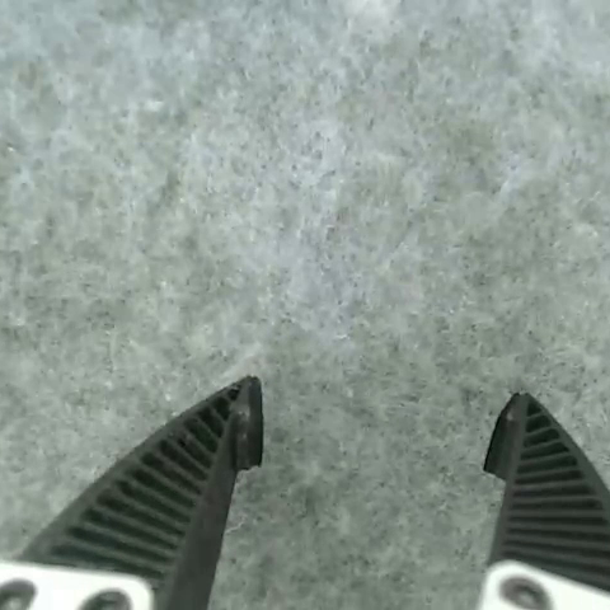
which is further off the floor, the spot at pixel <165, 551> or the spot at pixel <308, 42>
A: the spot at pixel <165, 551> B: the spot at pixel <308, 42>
A
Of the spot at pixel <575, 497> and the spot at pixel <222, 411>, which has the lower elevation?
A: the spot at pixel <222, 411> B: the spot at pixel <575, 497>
A
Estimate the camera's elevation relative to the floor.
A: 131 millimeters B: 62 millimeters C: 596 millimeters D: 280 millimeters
A
